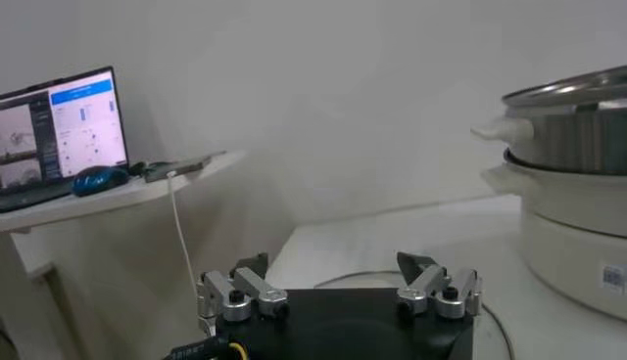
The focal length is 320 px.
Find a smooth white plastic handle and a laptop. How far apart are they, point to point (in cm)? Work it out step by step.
Smooth white plastic handle: pixel (510, 130), depth ≈ 33.6 cm
Laptop: pixel (62, 133), depth ≈ 74.4 cm
Gap across the image ≈ 80.1 cm
Depth gap = 74.4 − 33.6 = 40.8 cm
Straight-line distance = √(gap across the image² + depth gap²) = √(80.1² + 40.8²) = 89.9 cm
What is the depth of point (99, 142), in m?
0.731
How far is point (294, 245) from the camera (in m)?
0.668
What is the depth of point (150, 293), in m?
0.946
